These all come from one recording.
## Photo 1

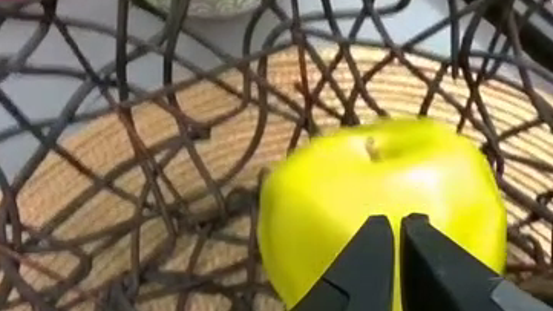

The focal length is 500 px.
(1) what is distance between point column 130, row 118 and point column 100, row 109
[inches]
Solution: ~0.4 in.
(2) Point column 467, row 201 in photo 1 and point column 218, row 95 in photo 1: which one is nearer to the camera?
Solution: Point column 467, row 201 in photo 1.
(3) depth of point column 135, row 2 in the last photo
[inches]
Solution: ~6.7 in.
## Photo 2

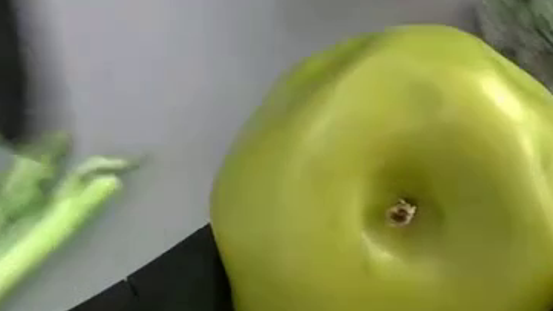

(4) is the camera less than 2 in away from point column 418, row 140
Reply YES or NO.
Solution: NO.
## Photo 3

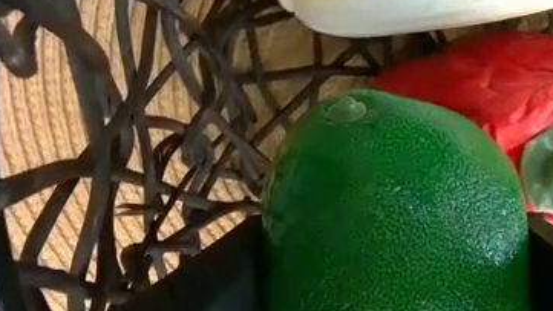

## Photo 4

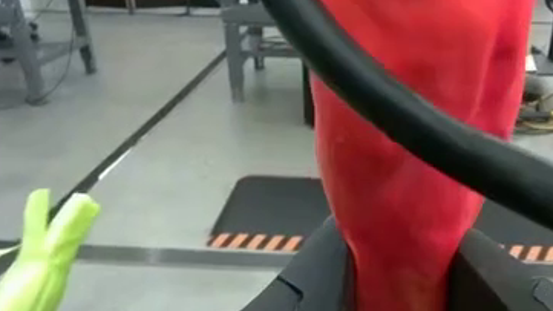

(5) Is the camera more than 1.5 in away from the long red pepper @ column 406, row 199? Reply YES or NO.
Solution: YES.
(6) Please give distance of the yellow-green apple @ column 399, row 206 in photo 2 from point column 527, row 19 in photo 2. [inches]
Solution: ~8.9 in.
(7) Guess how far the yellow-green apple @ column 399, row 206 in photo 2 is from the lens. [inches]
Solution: ~3.1 in.
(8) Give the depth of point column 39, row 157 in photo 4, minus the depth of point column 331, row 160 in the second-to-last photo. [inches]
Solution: 93.0 in.
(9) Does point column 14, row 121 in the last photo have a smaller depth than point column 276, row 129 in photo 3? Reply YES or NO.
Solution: NO.
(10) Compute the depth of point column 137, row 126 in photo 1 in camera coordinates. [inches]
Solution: ~7.8 in.
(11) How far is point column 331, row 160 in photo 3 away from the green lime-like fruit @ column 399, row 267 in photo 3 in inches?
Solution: ~0.9 in.
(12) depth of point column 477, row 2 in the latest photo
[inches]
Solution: ~2.5 in.
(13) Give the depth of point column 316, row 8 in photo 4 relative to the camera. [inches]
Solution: ~2.4 in.
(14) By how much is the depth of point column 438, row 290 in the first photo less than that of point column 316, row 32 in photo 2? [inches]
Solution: 11.0 in.
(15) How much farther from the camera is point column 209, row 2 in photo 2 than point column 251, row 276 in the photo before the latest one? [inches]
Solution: 10.9 in.
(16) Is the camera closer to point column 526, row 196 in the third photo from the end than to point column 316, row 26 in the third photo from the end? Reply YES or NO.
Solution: YES.
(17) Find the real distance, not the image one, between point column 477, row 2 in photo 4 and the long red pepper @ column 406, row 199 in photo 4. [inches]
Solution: ~1.2 in.
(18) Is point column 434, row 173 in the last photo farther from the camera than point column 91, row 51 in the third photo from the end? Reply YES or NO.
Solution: NO.
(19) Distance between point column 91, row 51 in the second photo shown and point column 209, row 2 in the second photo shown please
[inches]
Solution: ~3.3 in.
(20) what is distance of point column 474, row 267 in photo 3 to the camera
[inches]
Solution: ~3.2 in.
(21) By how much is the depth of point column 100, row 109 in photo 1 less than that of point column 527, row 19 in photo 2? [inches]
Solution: 2.5 in.
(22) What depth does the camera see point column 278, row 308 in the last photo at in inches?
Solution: ~2.7 in.
